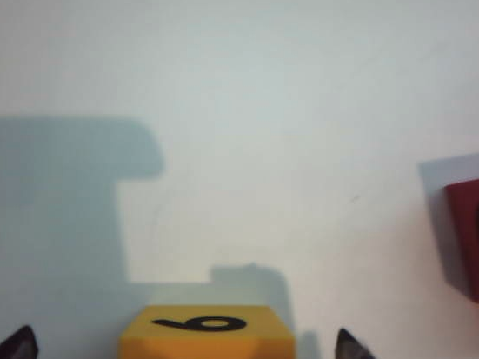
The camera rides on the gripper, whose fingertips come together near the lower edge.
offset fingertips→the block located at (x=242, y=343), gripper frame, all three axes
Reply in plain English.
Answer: Roughly 1.5 centimetres to the right, 1.4 centimetres down and 1.1 centimetres forward.
